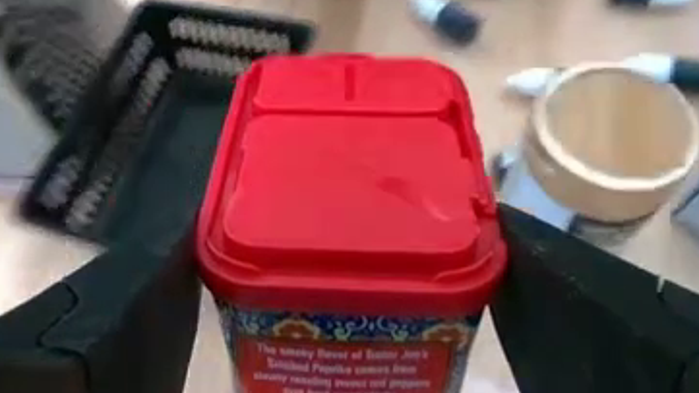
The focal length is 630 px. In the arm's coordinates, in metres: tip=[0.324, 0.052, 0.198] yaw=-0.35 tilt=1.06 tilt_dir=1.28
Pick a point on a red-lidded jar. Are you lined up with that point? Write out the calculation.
Red-lidded jar: at (353, 250)
Spot straight below the gripper: (345, 237)
Offset right in the picture ~ 0.001 m
Offset up in the picture ~ -0.014 m
Picture right, in the arm's axes = (cos(yaw), sin(yaw)) = (cos(-0.35), sin(-0.35)) = (0.939, -0.343)
Picture up, in the arm's axes = (-sin(yaw), cos(yaw)) = (0.343, 0.939)
Move = offset right * picture right + offset up * picture up = 0.001 * (0.939, -0.343) + (-0.014) * (0.343, 0.939) = (-0.004, -0.013) m
New position = tip + move = (0.324, 0.052) + (-0.004, -0.013) = (0.320, 0.039) m
Length of the move = sqrt((-0.004)**2 + (-0.013)**2) = 0.014 m
Lined up (within 0.02 m)? 0.014 < 0.02, so yes
